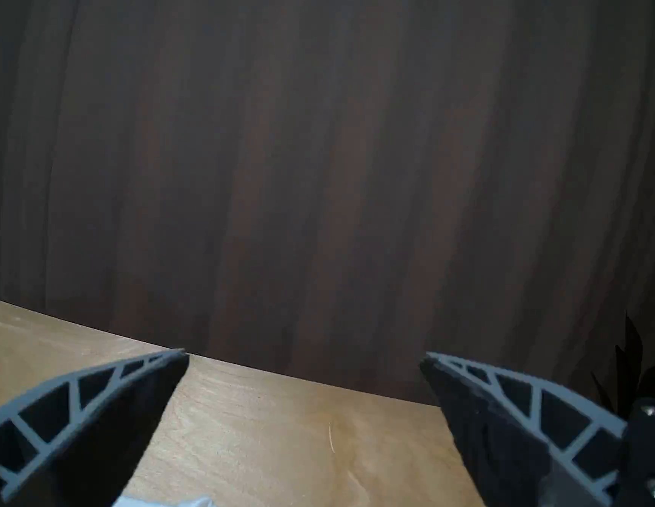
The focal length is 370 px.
Query: I'd like the distance from the camera to pixel (379, 129). (Unit: inches)
Result: Close to 31.9 inches.
Query: Give an estimate of the distance between pixel (304, 159) and pixel (233, 467). (Unit: inches)
Result: Around 26.7 inches, point to point.
Query: At what distance from the camera does pixel (612, 297) appear (inches)?
Result: The camera is 35.1 inches from pixel (612, 297).
Query: How far does the camera sit from pixel (173, 450) (inches)?
Result: 10.3 inches from the camera.
Query: whats closer to the camera pixel (100, 73) or pixel (233, 467)
Result: Pixel (233, 467), I think.
Query: Pixel (100, 73) to pixel (173, 450), how far (inches)?
Result: About 35.1 inches.
Query: In this image, which is closer: pixel (304, 159) or pixel (404, 496)?
Result: That's pixel (404, 496).
